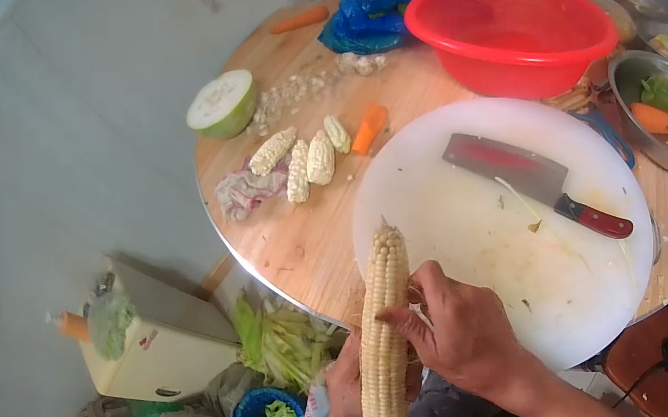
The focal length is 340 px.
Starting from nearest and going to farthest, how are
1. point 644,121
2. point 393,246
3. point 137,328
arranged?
point 393,246
point 644,121
point 137,328

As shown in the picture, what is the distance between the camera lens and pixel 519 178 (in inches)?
15.74

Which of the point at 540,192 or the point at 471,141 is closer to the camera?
the point at 540,192

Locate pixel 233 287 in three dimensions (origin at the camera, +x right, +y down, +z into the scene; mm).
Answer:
(-370, 276, 1153)

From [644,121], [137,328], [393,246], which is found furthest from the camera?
[137,328]

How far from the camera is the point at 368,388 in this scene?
287 millimetres

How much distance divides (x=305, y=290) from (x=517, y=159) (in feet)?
1.16

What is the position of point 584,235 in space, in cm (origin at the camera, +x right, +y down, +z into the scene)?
(30.6, 2.6, 32.7)

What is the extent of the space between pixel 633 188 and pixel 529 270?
0.22m

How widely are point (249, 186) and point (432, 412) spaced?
0.46 metres

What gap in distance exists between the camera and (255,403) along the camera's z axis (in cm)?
84.4

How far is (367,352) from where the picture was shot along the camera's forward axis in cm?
29.0

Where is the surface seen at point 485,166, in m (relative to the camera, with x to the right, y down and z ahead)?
(0.207, -0.063, 0.428)

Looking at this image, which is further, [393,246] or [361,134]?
[361,134]

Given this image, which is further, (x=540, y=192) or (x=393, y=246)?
(x=540, y=192)

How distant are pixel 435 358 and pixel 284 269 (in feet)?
0.97

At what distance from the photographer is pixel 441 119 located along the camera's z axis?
0.50 m

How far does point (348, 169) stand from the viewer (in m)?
0.54

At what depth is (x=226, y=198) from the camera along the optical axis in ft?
1.81

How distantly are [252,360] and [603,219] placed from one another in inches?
40.28

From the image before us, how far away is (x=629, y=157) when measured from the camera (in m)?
0.37

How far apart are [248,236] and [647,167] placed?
681 millimetres

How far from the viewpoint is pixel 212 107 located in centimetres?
60.8
